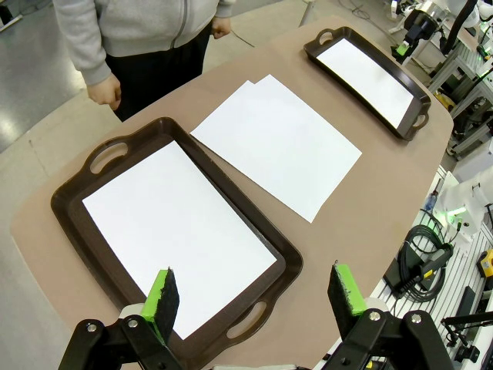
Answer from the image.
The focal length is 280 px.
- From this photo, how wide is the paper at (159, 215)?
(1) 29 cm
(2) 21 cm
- 2
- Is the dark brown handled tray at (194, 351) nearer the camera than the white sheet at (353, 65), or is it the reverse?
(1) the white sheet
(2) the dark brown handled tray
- 2
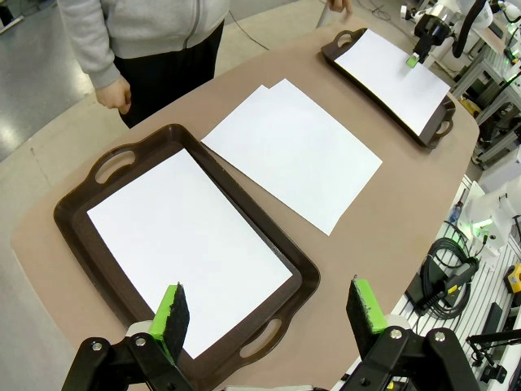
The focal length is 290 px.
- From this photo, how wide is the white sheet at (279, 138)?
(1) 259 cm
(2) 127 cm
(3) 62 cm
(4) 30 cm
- 4
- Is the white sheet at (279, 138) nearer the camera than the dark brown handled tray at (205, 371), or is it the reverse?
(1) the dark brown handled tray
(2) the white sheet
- 1
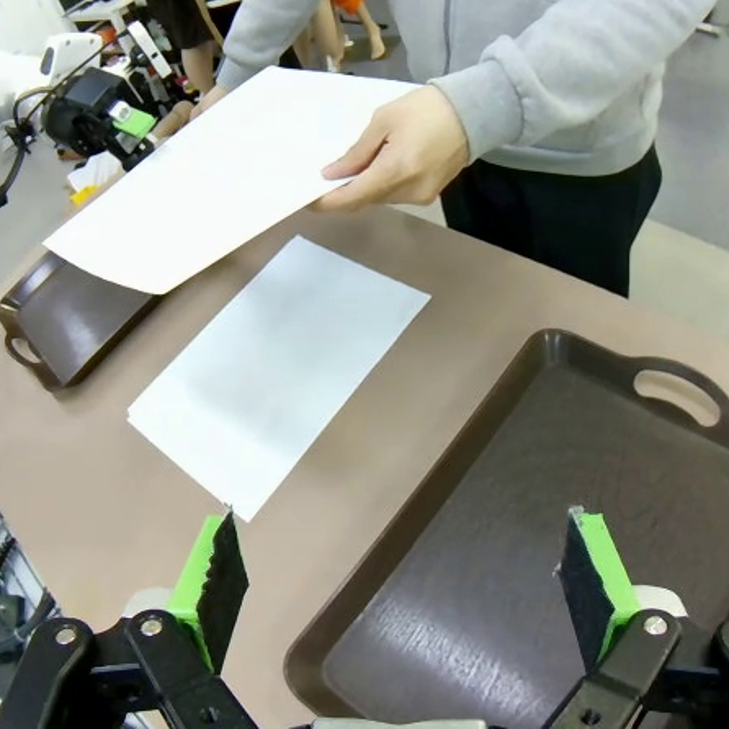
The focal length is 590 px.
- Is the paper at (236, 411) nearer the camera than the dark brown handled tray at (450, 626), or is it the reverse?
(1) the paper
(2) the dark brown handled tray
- 2
